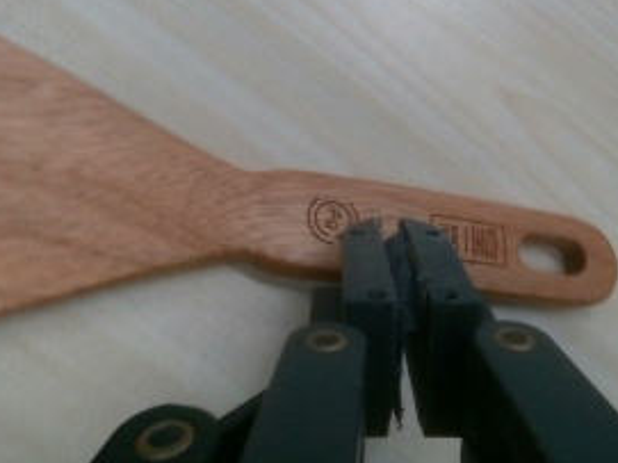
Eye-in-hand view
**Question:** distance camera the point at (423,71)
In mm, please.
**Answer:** 141 millimeters

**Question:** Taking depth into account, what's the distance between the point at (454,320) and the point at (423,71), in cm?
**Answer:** 9.2 centimeters

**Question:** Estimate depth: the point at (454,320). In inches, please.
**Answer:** 2.8 inches

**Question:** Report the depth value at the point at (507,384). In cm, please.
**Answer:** 6.0 centimeters

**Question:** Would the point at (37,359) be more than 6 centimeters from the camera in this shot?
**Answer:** yes

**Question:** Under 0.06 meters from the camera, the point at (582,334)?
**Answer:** no

